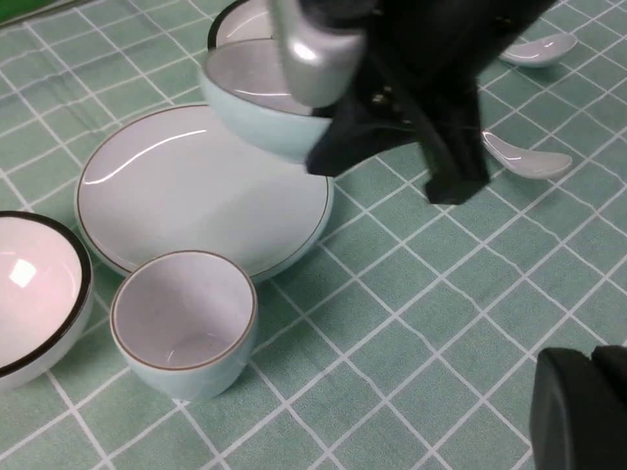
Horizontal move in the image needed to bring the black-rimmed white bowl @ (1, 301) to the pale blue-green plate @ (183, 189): right.
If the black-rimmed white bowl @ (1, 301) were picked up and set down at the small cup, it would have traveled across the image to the right.
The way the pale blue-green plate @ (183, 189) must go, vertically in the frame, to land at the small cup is down.
